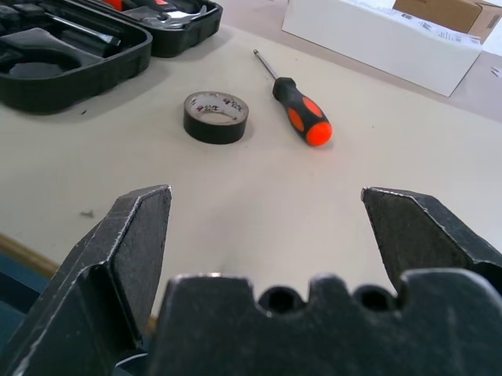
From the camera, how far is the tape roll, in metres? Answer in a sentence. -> The depth is 0.280 m.
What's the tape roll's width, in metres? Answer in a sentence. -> It's about 0.050 m across.
